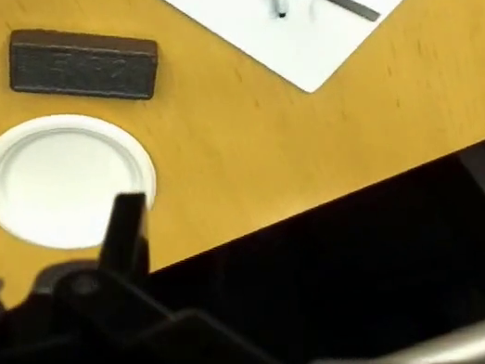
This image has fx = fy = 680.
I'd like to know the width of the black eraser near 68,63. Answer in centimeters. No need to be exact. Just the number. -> 5
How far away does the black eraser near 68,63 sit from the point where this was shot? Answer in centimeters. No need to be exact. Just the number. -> 58
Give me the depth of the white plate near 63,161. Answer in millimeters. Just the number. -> 667
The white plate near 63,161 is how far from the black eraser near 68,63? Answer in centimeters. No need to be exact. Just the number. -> 12
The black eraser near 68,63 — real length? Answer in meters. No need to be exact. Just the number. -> 0.12
